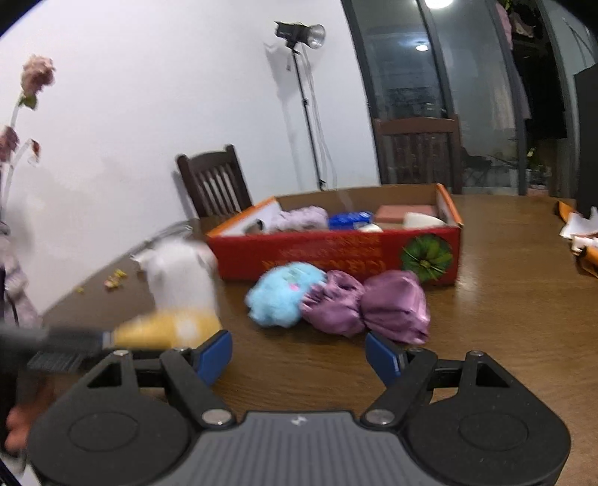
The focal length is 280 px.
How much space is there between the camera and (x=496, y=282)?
10.49 inches

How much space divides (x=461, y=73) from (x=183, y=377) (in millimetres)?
2263

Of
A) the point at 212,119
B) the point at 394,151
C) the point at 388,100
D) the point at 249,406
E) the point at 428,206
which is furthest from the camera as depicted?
the point at 388,100

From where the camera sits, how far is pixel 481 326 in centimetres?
21.6

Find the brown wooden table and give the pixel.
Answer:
(505, 318)

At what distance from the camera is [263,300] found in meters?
0.285

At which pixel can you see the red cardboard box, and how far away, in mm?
(336, 251), 307 mm

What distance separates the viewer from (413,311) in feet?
0.669

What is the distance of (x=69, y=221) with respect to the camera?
0.542 meters

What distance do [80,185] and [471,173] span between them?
2.308m

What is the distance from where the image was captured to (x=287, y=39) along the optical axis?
1.329 metres

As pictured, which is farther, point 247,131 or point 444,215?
point 247,131

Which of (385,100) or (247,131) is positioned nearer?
(247,131)

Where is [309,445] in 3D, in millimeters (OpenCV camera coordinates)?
(2, 34, 46)

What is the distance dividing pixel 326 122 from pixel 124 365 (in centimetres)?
202.2

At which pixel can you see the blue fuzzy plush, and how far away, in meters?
(284, 294), 0.270 meters

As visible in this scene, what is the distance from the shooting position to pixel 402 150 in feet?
4.240

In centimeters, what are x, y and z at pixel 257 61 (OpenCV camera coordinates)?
(-28.5, -137.6, 143.7)

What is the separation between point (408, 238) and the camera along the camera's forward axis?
0.887 ft

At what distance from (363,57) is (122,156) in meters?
1.750
